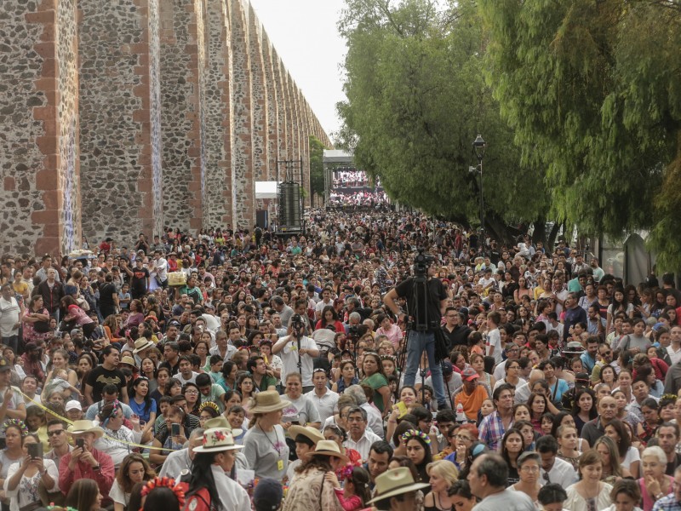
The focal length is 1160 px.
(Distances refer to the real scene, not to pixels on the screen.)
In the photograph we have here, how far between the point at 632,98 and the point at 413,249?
20.7 metres

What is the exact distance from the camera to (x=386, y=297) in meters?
12.5

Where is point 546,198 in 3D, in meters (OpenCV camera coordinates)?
(6.39, -1.79, 36.06)

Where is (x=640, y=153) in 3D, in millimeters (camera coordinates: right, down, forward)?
(4892, -1658, 18906)

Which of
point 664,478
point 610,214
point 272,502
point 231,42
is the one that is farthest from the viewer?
point 231,42

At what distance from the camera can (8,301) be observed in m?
16.3

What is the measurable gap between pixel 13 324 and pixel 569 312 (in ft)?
26.7

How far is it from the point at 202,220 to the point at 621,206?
22320mm

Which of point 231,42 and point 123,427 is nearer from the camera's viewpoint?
point 123,427

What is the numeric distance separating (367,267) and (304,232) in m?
22.8

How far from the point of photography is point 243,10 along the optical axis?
5575 cm

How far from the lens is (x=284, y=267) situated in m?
27.8

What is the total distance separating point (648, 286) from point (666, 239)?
0.84 m

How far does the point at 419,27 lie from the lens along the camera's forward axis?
45.7 m

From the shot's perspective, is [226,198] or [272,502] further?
[226,198]

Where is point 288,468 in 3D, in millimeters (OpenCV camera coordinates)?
(-404, 1645, 8945)

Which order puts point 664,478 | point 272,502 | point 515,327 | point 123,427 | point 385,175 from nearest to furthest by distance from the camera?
point 272,502
point 664,478
point 123,427
point 515,327
point 385,175

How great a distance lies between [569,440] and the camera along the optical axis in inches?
364

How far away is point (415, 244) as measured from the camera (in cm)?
4131

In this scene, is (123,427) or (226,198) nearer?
(123,427)

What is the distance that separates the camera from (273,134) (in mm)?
72750

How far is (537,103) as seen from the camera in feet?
65.4

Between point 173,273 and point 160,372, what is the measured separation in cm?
873
